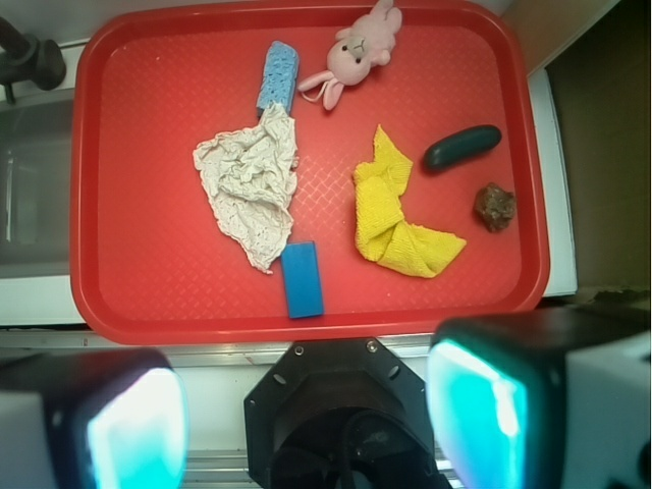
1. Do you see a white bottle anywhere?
no
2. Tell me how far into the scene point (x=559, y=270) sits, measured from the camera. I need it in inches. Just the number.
11.8
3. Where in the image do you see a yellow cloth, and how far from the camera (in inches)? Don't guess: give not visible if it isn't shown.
(x=397, y=219), 10.7 inches
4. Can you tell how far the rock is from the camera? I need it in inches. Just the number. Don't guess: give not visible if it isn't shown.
10.6
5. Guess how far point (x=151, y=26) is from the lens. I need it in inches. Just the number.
12.0
